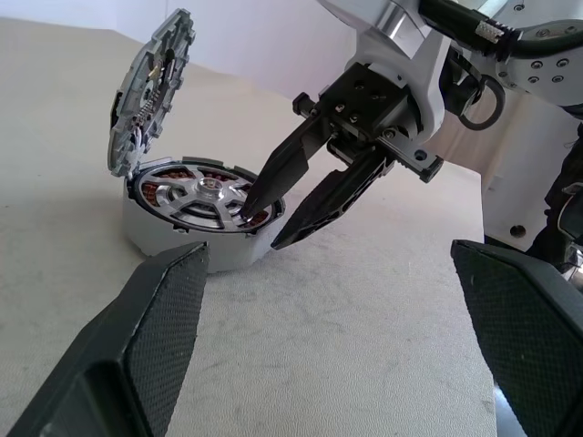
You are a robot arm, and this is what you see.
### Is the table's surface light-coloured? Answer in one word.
Yes

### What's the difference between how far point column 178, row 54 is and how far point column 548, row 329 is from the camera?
By about 0.137 m.

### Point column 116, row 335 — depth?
I'd say 0.060 m.

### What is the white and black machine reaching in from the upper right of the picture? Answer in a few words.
A robot arm with a gripper

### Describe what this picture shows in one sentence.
A robot arm with black gripper fingers reaches toward an open round grey device with copper-coloured coils inside, on a pale table, while two dark gripper fingers show in the foreground.

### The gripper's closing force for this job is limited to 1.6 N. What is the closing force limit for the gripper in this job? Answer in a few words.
1.6 N

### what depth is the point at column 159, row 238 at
Looks like 0.187 m.

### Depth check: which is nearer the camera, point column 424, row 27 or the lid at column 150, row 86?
Point column 424, row 27 is closest.

